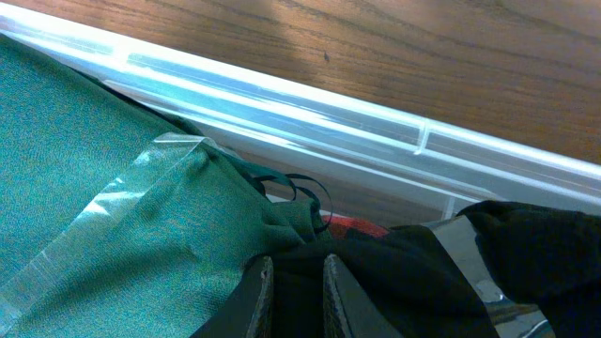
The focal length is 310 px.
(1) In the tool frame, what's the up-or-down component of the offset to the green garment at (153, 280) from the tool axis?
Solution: 0.8 cm down
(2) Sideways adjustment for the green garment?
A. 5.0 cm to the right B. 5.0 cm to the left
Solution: B.
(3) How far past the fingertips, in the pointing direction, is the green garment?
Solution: 0.7 cm
